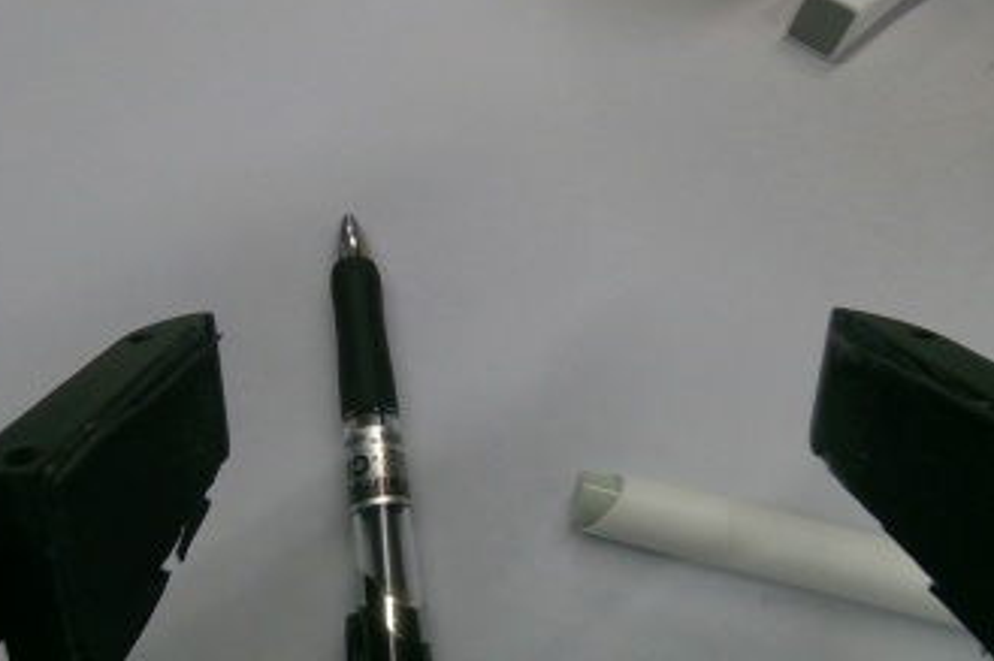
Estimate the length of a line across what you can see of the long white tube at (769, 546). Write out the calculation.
Physical size ≈ 1.3 cm
Opposite edges: (762, 578), (778, 511)
Size in pixels = √((778 − 762)² + (578 − 511)²) = 69 px
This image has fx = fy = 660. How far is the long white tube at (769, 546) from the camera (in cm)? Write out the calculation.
Depth = focal length × physical size ÷ size in pixels = 660 × 1.3 ÷ 69 = 12.4 cm
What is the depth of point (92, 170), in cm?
17.7
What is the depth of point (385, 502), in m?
0.122
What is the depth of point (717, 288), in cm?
16.6
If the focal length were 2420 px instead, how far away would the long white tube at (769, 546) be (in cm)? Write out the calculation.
Depth = focal length × physical size ÷ size in pixels = 2420 × 1.3 ÷ 69 = 45.6 cm
